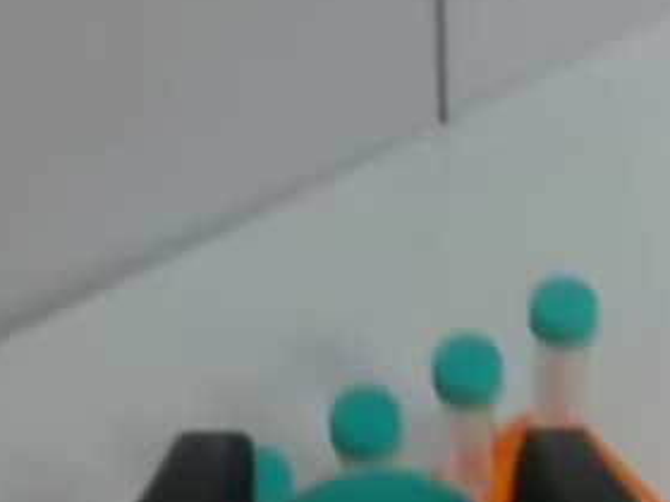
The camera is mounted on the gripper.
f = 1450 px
Measured from the camera, the farther of the spot at x=173, y=22 and the spot at x=522, y=106 is the spot at x=522, y=106.
From where the picture was taken, the spot at x=128, y=402 is about 0.596 metres away.
From the lens, the spot at x=113, y=388 is about 0.603 metres away.
